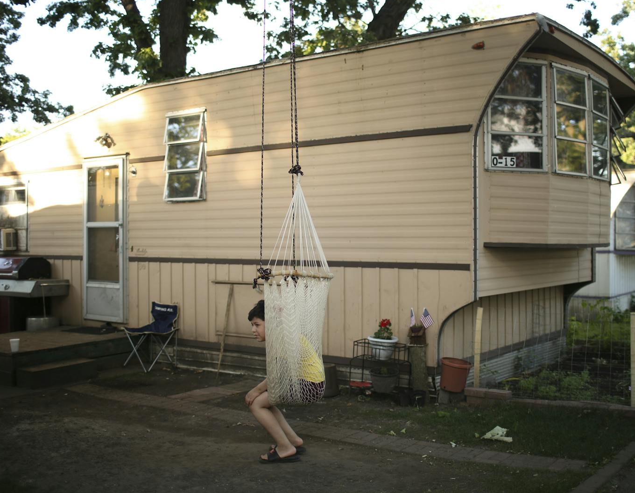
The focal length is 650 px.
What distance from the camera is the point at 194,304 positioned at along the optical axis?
9.03m

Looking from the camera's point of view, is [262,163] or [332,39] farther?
[332,39]

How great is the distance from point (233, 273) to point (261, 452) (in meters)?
3.59

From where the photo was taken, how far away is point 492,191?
23.0 feet

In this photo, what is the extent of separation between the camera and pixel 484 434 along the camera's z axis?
5681 mm

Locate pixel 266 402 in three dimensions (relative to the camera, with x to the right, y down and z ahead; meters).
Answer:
(-0.39, 1.19, 4.93)

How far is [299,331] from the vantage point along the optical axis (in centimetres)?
488

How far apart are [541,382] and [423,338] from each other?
1.61 metres

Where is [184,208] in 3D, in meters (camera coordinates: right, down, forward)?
(-1.88, -0.53, 9.15)

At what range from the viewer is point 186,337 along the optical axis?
9.10 meters

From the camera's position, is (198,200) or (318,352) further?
(198,200)

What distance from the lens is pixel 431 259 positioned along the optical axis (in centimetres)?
702

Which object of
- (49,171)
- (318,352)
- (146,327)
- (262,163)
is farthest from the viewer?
(49,171)

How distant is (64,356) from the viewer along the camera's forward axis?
8.45m

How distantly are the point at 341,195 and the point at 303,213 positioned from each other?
0.51 metres

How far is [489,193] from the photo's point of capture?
6.98m

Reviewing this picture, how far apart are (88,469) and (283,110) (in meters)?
4.92

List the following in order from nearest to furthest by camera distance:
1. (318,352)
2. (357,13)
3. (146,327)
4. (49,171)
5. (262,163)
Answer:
1. (318,352)
2. (262,163)
3. (146,327)
4. (49,171)
5. (357,13)

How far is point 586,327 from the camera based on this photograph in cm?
1103

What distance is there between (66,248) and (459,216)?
664cm

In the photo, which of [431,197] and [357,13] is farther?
[357,13]

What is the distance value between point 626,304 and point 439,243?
952cm

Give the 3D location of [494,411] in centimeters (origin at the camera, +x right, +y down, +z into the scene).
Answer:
(175, 162, 635)
